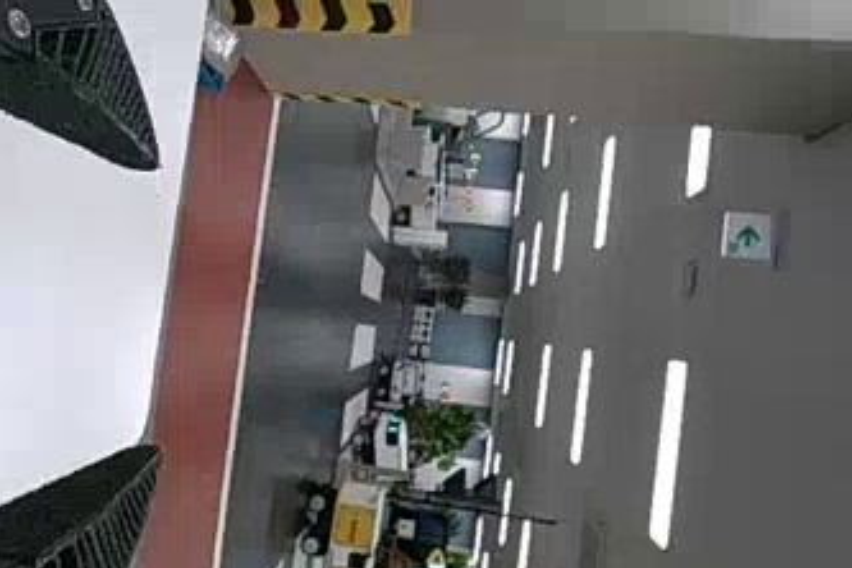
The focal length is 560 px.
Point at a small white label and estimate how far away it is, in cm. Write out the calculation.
Location: (748, 226)
Opposite edges: (747, 213), (747, 259)
Span in the image = 259 - 213 = 46 px
Physical span ≈ 23.4 cm
Distance from the camera = focal length × physical span / span in the image = 560 × 23.4 / 46 = 284.9 cm
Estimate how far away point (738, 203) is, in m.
3.252
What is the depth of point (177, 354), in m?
2.376
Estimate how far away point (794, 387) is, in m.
2.533
